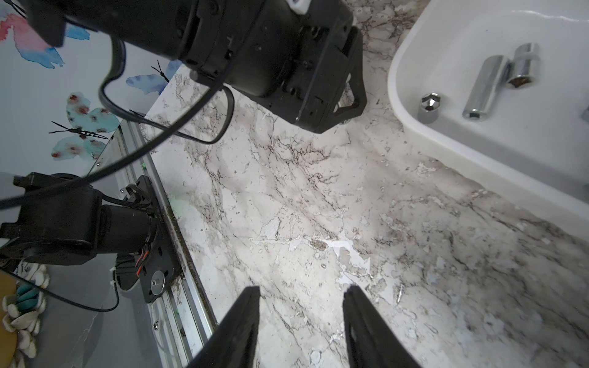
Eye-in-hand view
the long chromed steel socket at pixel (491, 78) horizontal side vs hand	Right.
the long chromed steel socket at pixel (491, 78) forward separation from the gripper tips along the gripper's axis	122mm.
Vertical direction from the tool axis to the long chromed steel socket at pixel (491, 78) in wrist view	Up.
